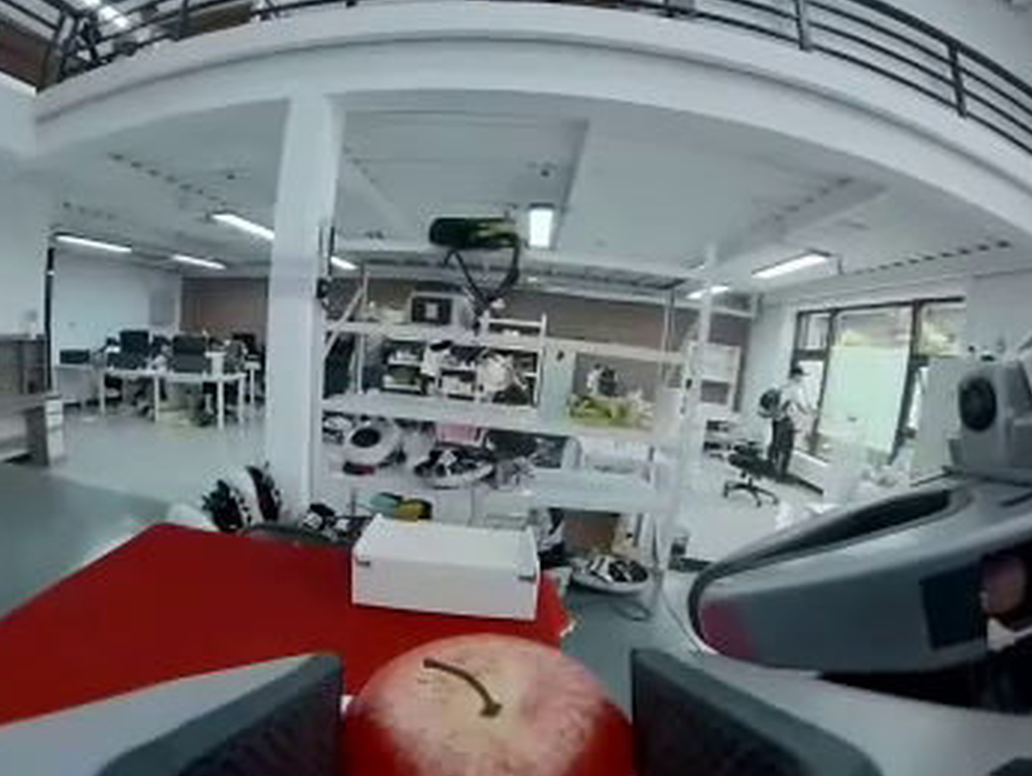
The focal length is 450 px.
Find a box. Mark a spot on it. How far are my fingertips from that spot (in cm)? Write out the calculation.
Where the fingertips would meet: pixel (521, 644), depth ≈ 11.0 cm
Box: pixel (419, 565), depth ≈ 56.7 cm
Forward = object depth - fingertip depth = 56.7 - 11.0 = 45.7 cm
Right of the fingertips ≈ -10.0 cm
Down from the fingertips ≈ 11.3 cm
Distance = √(forward² + right² + down²) = √(45.7² + (-10.0)² + 11.3²) = 48.1 cm
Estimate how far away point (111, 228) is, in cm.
464.7
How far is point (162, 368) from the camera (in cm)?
541.5
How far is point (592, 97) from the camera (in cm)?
183.0
